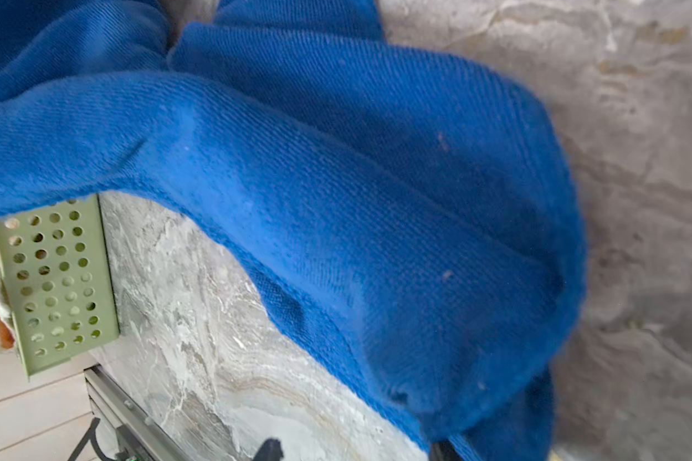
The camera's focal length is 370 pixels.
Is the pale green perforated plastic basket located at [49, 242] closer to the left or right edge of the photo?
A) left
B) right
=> A)
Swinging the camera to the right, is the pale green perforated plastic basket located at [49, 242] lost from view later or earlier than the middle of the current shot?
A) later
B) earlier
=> B)
